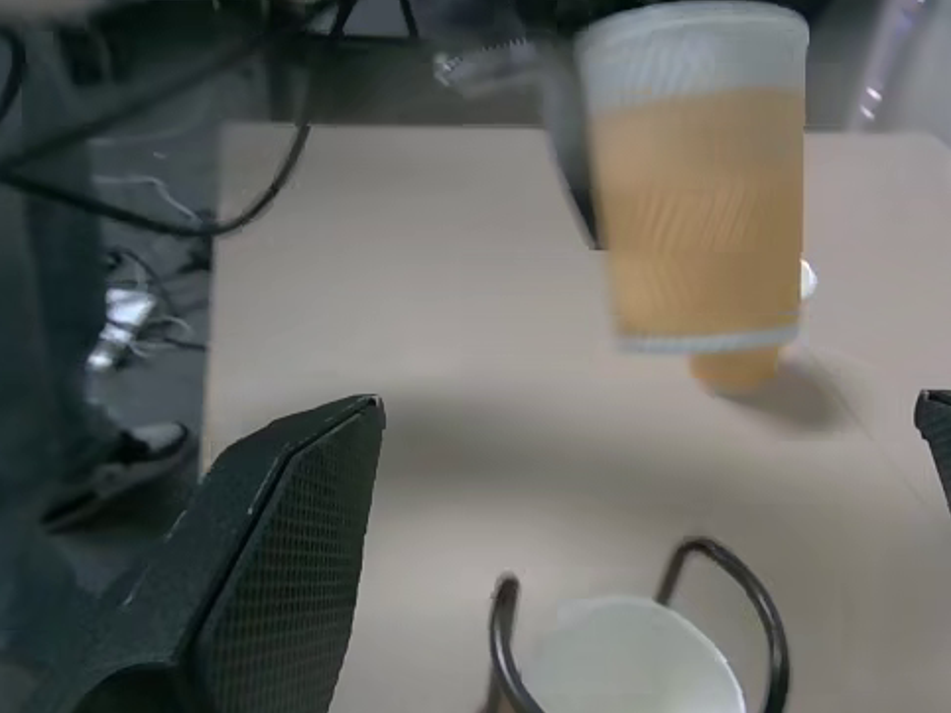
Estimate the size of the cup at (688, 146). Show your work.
True size ≈ 8.7 cm
Opposite edges: (682, 354), (693, 5)
Size in pixels = √((693 - 682)² + (354 - 5)²) = 349 px
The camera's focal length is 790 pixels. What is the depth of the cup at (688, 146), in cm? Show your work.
Depth = focal length · true size / size in pixels = 790 · 8.7 / 349 = 19.7 cm
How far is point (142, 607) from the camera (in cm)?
6.1
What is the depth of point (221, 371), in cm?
46.2
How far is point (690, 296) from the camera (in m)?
0.21
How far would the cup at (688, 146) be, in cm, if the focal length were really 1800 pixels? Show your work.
Depth = focal length · true size / size in pixels = 1800 · 8.7 / 349 = 44.9 cm
